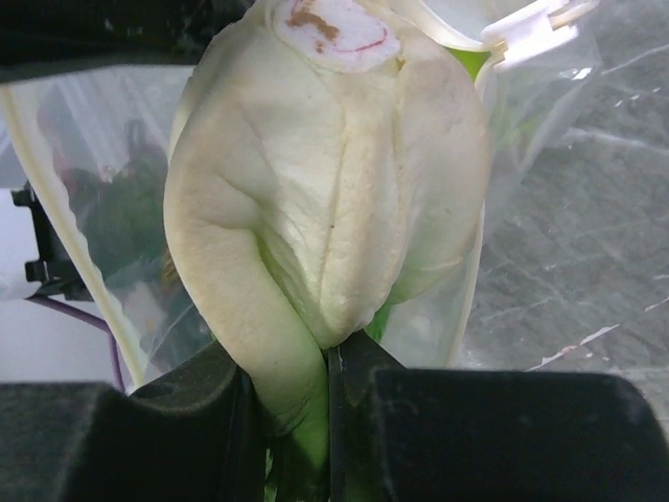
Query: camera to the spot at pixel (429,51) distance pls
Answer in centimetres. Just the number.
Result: 7.8
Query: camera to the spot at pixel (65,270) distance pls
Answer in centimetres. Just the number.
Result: 27.9
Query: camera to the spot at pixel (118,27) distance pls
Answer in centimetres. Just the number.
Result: 7.9
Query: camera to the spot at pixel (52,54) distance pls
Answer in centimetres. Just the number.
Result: 7.6
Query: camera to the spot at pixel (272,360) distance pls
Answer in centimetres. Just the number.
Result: 8.7
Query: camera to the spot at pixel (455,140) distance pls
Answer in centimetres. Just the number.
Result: 8.7
